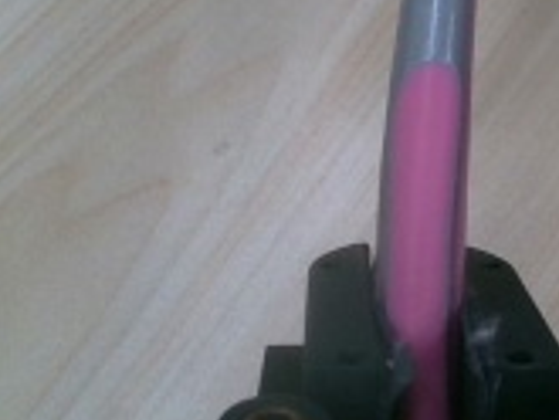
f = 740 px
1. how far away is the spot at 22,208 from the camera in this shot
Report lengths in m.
0.169 meters
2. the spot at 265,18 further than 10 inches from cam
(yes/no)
No
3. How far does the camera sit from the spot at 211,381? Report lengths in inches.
6.0 inches
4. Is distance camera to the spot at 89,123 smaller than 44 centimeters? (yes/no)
Yes
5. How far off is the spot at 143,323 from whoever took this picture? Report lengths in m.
0.158 meters
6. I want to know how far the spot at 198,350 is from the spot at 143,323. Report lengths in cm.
1.3 centimeters
